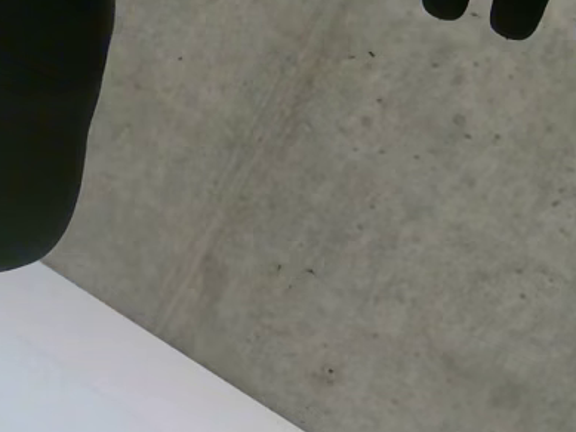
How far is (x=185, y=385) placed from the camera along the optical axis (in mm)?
651

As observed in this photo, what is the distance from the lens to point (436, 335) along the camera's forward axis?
0.647 m

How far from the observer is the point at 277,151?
27.67 inches

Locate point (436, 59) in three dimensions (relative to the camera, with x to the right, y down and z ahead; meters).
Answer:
(0.169, -0.178, 0.650)

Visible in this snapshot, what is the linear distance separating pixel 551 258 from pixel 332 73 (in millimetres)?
326

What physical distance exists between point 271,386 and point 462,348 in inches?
9.04

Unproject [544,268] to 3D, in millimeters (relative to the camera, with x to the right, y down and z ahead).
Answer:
(280, 58, 614)

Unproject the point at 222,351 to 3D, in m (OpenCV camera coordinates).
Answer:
(-0.078, 0.164, 0.719)

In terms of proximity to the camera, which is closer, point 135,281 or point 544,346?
point 544,346

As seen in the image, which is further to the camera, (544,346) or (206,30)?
(206,30)

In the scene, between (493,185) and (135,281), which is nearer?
(493,185)

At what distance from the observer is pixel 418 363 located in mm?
652

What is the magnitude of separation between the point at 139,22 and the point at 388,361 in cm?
51.9

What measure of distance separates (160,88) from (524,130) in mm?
442

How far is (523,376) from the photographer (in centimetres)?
61.9

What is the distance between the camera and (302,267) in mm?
692

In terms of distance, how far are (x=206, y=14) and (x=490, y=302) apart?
0.485 meters

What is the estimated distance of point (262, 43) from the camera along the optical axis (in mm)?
710

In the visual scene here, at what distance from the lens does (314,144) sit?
690mm

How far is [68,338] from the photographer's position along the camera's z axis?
0.626 meters

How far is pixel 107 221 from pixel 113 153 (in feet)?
0.286
